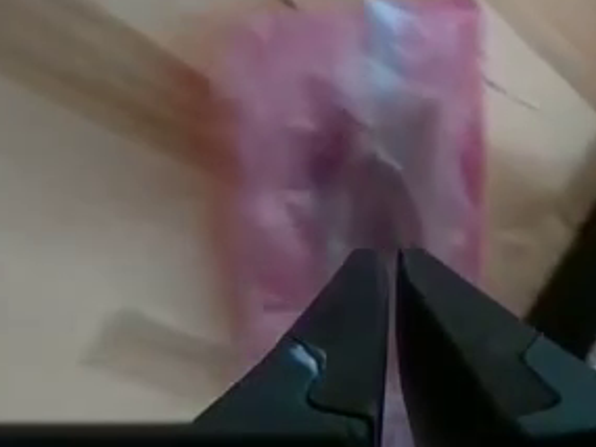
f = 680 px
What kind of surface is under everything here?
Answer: A pale, wood-like surface with brown streaks
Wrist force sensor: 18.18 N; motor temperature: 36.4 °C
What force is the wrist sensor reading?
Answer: 18.18 N
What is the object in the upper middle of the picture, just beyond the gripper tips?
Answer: A shiny pink plastic packet
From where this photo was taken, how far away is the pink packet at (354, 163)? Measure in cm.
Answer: Depth: 13.6 cm.
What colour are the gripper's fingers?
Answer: Black or dark grey
